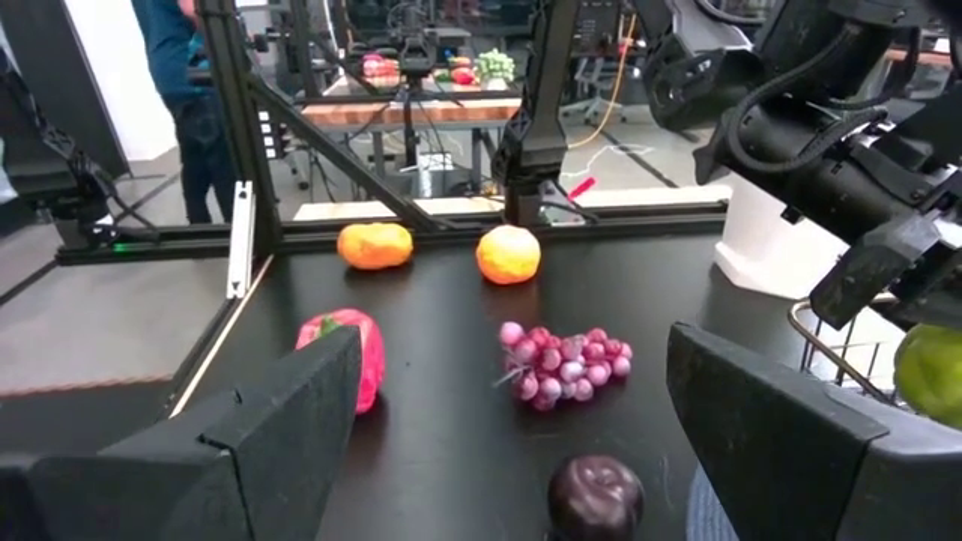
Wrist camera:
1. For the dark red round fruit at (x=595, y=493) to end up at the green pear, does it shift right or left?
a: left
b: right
b: right
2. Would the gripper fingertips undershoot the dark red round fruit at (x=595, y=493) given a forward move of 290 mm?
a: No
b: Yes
a: No
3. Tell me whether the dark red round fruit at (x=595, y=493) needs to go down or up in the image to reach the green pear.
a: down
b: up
b: up
